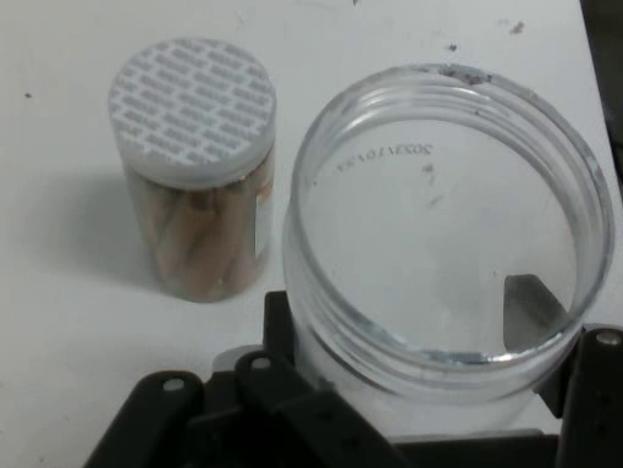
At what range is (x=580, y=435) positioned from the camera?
11.4 centimetres

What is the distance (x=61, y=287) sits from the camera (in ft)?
1.196

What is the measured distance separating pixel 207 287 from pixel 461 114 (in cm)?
19.9

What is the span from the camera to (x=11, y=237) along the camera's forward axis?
37.7 centimetres

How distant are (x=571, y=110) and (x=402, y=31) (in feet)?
0.372

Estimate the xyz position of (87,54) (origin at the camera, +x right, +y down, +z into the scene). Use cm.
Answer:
(-13.5, -10.8, 44.3)

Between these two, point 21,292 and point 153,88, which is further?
point 21,292

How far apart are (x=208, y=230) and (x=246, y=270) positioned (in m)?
0.051

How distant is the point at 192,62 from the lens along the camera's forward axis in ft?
0.948

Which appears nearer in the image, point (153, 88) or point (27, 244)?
point (153, 88)

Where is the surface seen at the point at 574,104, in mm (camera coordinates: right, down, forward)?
(156, -77, 447)

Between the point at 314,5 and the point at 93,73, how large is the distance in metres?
0.147

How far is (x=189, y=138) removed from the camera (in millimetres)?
271

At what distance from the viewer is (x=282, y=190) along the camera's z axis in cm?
40.6

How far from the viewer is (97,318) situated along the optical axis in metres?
0.358

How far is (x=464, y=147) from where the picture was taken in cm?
18.5

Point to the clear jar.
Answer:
(448,248)
